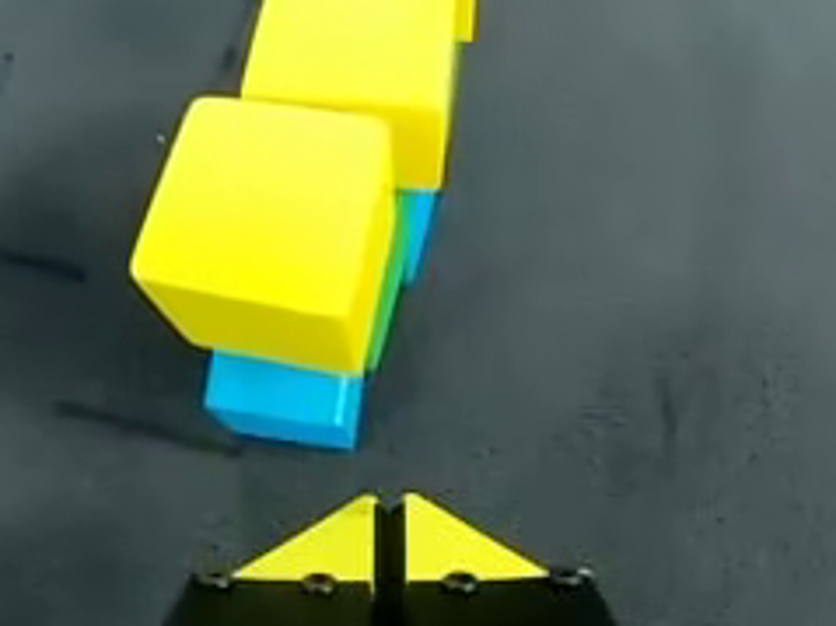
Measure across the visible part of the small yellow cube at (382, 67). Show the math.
Real span ≈ 3.1 cm
Edge pixels: (251, 58), (454, 72)
Span in pixels = sqrt((454 - 251)^2 + (72 - 58)^2) = 203 px
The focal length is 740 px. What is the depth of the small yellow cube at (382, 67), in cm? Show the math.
Distance = focal length * real span / span in pixels = 740 * 3.1 / 203 = 11.3 cm
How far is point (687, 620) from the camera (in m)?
0.15
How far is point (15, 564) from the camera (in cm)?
16.0
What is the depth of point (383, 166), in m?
0.10
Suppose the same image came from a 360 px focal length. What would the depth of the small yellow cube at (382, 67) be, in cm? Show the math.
Distance = focal length * real span / span in pixels = 360 * 3.1 / 203 = 5.5 cm
